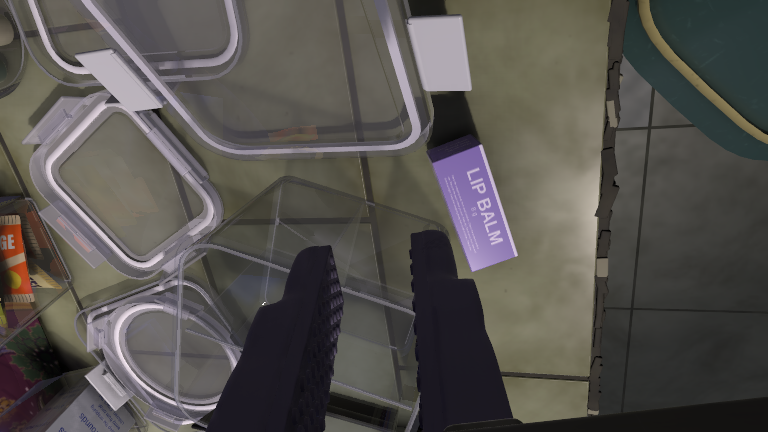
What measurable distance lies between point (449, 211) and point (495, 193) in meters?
0.025

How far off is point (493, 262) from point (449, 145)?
0.066 m

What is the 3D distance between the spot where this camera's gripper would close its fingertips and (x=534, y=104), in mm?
162

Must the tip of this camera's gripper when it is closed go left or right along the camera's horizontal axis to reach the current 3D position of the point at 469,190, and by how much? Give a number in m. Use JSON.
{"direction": "right", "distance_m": 0.045}

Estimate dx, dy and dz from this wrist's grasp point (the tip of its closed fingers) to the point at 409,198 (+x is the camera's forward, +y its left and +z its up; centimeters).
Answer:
(16.1, -1.8, 2.6)

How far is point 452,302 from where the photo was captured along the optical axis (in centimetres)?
11.0

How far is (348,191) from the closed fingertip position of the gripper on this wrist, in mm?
172

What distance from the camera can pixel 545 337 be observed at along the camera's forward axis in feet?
1.106

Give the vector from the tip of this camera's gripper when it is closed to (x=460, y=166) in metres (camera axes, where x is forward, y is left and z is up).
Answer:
(0.103, -0.040, 0.040)

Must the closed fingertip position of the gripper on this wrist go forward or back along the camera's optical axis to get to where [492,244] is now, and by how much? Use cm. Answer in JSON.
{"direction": "forward", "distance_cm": 11.7}

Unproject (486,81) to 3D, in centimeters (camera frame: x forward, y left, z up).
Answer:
(27.1, -5.4, 7.1)

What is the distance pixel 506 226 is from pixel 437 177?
45 mm

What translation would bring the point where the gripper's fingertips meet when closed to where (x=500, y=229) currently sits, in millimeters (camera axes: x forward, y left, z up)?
(114, -62, 8)

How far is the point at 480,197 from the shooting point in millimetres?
260

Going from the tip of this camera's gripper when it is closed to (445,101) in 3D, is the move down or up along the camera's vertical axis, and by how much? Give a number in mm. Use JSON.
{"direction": "up", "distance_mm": 77}

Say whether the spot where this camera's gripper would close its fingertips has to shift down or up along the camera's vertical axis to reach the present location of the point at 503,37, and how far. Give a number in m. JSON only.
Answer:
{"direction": "up", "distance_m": 0.105}

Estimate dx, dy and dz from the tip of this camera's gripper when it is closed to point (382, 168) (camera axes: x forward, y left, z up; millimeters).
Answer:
(156, -1, 44)

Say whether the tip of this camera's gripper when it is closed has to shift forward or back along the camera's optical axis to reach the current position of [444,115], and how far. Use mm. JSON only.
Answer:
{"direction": "forward", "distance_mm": 133}

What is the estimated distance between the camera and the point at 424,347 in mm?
99

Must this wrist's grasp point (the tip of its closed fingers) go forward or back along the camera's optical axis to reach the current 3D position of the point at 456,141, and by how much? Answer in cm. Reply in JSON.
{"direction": "forward", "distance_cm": 12.2}
